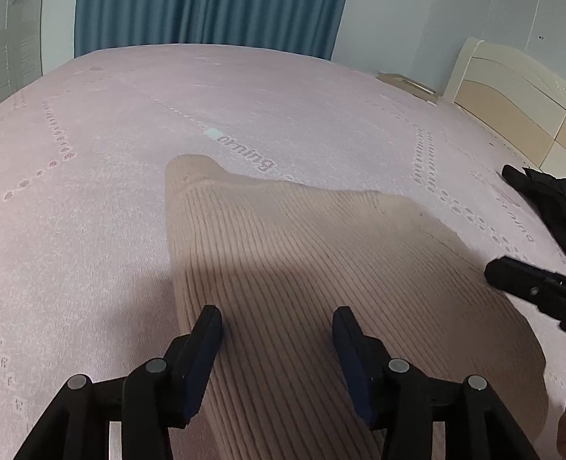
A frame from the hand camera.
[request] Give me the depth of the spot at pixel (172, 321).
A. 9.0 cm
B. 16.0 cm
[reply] B
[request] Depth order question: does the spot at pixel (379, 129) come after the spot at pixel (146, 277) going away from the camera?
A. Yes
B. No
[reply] A
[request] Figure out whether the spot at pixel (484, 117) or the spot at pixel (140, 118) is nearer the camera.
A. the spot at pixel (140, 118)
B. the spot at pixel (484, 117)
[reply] A
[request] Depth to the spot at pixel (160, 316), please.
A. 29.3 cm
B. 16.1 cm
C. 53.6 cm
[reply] B
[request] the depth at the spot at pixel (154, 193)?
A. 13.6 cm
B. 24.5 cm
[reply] B
